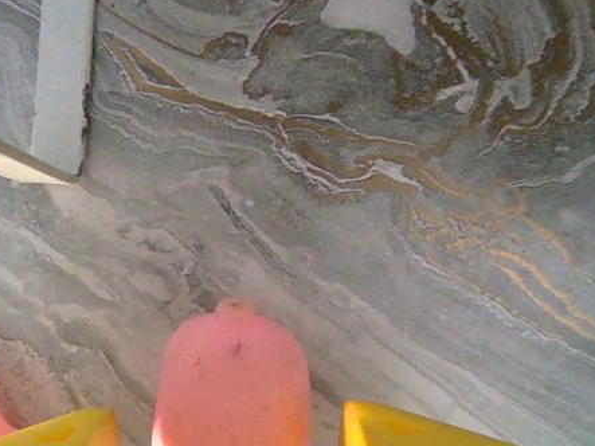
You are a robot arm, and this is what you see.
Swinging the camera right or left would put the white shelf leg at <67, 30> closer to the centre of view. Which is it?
Left.
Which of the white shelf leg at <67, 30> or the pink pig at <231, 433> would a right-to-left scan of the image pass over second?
The white shelf leg.
